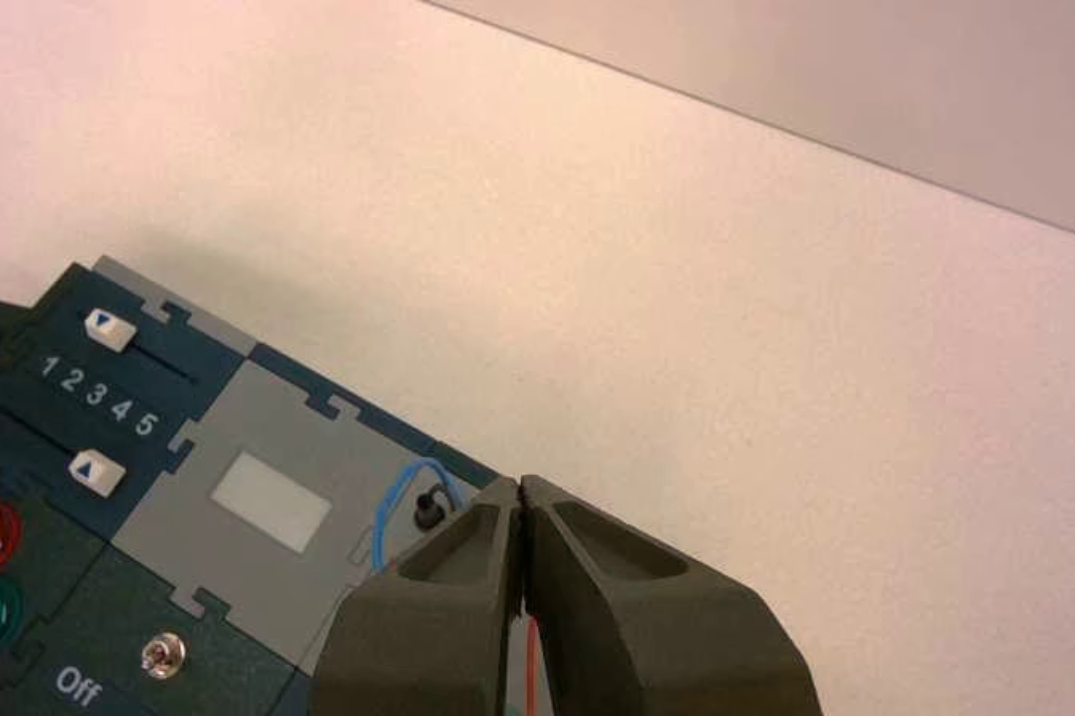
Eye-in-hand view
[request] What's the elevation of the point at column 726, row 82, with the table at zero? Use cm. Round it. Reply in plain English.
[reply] Relative to the table, the height of the point at column 726, row 82 is 2 centimetres.
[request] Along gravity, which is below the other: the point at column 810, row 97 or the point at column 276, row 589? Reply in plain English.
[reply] Of the point at column 810, row 97 and the point at column 276, row 589, the point at column 810, row 97 is lower.
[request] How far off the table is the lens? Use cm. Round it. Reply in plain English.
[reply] The lens's height over the table is 38 centimetres.
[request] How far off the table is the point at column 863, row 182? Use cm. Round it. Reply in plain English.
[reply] Relative to the table, the height of the point at column 863, row 182 is 0 centimetres.
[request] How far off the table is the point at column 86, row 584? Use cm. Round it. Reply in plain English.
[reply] The point at column 86, row 584 is 9 centimetres above the table.
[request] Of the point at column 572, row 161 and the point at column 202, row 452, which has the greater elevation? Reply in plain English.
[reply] The one that's higher is the point at column 202, row 452.
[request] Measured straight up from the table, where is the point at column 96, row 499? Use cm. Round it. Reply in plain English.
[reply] Measured up from the table, the point at column 96, row 499 is at 9 centimetres.
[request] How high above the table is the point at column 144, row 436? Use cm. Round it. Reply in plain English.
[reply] The point at column 144, row 436 is 9 centimetres above the table.
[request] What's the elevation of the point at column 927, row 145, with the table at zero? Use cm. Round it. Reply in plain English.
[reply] The point at column 927, row 145 is 3 centimetres above the table.
